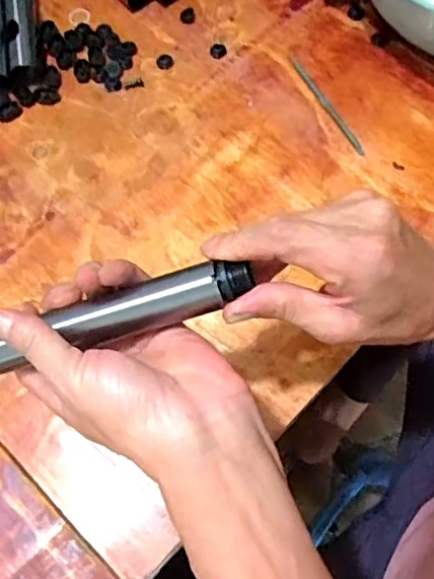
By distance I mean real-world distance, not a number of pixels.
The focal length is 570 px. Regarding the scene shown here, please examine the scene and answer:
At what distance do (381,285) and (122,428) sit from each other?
0.452ft

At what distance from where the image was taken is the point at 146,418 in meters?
0.26

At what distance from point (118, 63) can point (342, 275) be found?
0.35m

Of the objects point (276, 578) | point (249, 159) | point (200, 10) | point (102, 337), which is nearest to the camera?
point (276, 578)

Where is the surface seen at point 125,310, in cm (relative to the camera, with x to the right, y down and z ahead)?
(-4.9, 1.1, 30.4)

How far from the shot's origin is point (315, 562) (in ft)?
0.89

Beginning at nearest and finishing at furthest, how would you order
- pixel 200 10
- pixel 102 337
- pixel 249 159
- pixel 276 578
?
pixel 276 578 → pixel 102 337 → pixel 249 159 → pixel 200 10

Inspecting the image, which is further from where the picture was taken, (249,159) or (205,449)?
(249,159)

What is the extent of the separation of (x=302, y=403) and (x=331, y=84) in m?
0.28

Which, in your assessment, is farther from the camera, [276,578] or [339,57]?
[339,57]

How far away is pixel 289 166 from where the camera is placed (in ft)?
1.57

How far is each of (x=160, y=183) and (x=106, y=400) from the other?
25.7 cm

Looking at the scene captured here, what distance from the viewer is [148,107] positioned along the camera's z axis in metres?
0.51

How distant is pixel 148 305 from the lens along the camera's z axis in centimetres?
30.2

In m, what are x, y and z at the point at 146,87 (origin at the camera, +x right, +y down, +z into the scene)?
(-0.062, -0.179, 0.516)

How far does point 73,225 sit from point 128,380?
0.24 m

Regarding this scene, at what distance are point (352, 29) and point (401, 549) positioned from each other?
1.458ft

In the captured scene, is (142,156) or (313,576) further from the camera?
(142,156)

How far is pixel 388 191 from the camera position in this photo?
467 mm

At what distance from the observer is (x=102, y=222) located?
47.1 centimetres

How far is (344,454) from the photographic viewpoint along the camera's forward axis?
3.377 ft

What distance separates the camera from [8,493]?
39.8 centimetres

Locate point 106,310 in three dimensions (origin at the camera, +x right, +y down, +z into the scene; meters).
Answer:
(-0.058, 0.011, 0.305)
